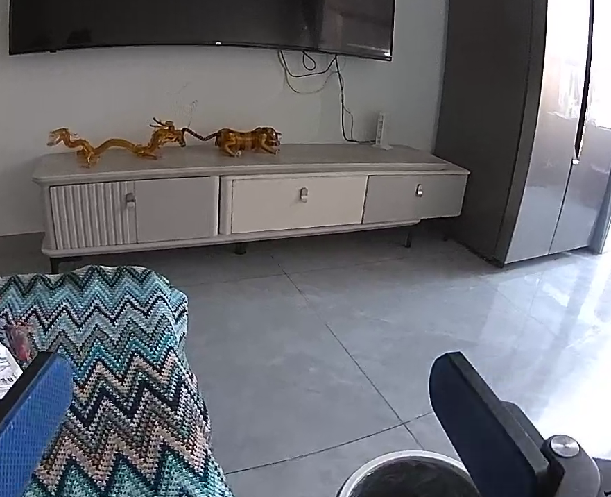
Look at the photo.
From the camera, how far is pixel column 94, row 160?
Looks like 4.4 feet.

Tell me how far into the scene pixel column 566, row 54 sits, measured from the camera.
Close to 4.8 feet.

I'd like the distance from the camera to pixel column 206, row 62.
The camera is 4.9 feet from pixel column 206, row 62.

Camera distance of pixel column 477, row 457?
About 0.3 feet from the camera.

How much more remote from the camera is pixel column 598, row 255 than pixel column 57, row 150?
2.6 feet, approximately.

Could you estimate how far pixel column 198, row 141 is from the camera?
Roughly 5.3 feet from the viewpoint.

